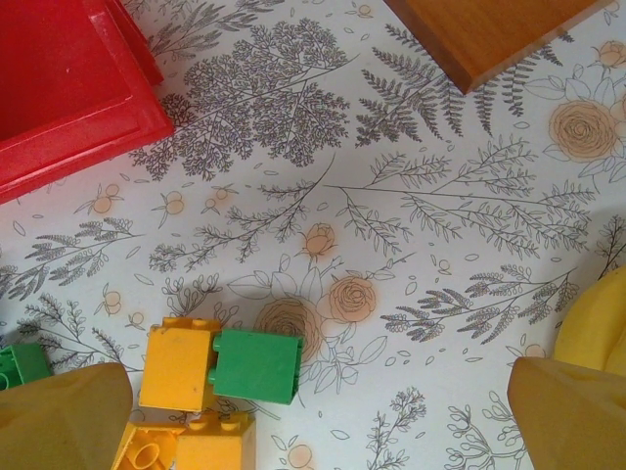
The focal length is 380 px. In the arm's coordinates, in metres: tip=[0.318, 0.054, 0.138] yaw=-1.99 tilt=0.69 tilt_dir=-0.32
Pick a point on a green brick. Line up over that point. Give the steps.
Green brick: at (257, 365)
Where the gripper would land: (337, 352)
Gap right in the picture ≈ -0.038 m
Gap up in the picture ≈ -0.004 m
Picture right, in the arm's axes = (cos(yaw), sin(yaw)) = (cos(-1.99), sin(-1.99)) = (-0.407, -0.913)
Picture up, in the arm's axes = (-sin(yaw), cos(yaw)) = (0.913, -0.407)
Move = gap right × picture right + gap up × picture up = -0.038 × (-0.407, -0.913) + (-0.004) × (0.913, -0.407) = (0.012, 0.036) m
Target = tip + move = (0.318, 0.054) + (0.012, 0.036) = (0.330, 0.090) m
Length of the move = √(0.012² + 0.036²) = 0.038 m
Lined up already (within 0.02 m)? 0.038 ≥ 0.02, so no
